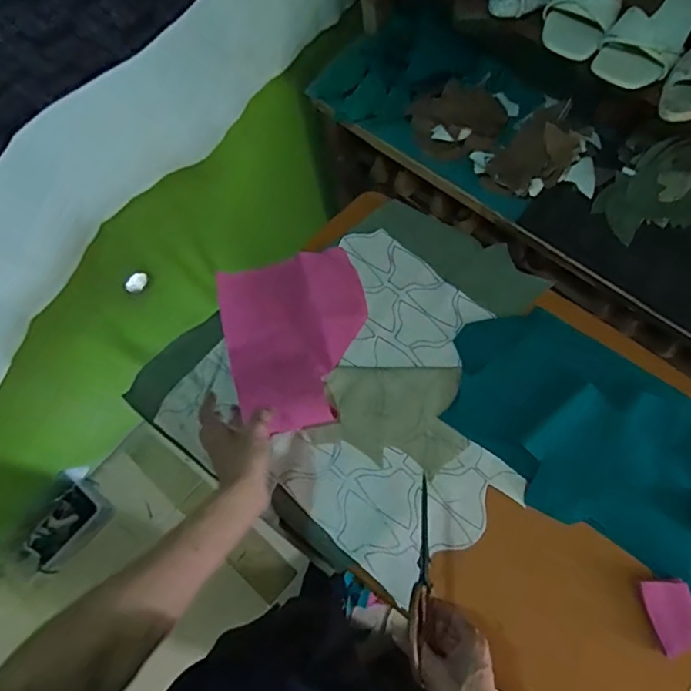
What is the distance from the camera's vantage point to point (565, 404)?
2.317 ft

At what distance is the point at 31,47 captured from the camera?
2.384 ft

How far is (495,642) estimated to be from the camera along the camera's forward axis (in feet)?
2.03

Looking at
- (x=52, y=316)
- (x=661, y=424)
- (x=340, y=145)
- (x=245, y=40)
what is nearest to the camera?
(x=661, y=424)

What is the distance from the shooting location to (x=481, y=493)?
0.69 metres

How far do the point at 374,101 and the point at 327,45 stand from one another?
7.52 inches

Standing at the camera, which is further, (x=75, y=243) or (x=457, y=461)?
(x=75, y=243)

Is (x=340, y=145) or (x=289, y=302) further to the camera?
(x=340, y=145)

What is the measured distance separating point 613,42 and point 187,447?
80.7cm

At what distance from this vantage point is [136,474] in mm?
1532

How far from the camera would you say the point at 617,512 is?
26.40 inches

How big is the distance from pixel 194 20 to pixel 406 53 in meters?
0.41

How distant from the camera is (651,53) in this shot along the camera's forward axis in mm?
697

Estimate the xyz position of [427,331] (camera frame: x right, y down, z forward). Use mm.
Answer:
(122, -20, 784)

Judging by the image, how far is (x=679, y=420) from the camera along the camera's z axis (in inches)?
26.66

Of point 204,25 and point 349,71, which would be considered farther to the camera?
point 349,71

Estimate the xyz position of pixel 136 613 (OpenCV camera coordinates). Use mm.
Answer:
(-161, 209, 431)

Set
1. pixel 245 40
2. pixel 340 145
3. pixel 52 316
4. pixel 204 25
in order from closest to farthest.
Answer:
pixel 204 25, pixel 245 40, pixel 52 316, pixel 340 145

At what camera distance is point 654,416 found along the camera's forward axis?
27.09 inches

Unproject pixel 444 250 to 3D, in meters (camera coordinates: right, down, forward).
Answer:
(0.155, -0.147, 0.832)

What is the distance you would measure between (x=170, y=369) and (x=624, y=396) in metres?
0.63

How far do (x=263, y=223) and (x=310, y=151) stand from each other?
0.20 meters

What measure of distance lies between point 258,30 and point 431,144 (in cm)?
36.8
